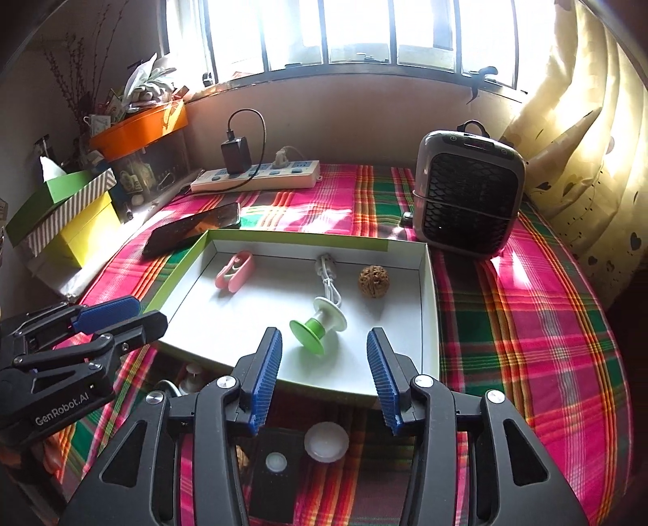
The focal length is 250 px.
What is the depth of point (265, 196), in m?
0.396
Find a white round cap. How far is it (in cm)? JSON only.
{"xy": [326, 441], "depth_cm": 12.5}
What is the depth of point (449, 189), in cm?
21.1
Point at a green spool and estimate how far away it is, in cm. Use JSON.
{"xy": [318, 330], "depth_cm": 17.7}
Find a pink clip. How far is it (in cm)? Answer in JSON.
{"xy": [235, 272], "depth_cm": 24.7}
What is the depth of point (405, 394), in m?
0.071
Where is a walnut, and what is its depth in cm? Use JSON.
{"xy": [374, 281], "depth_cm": 20.9}
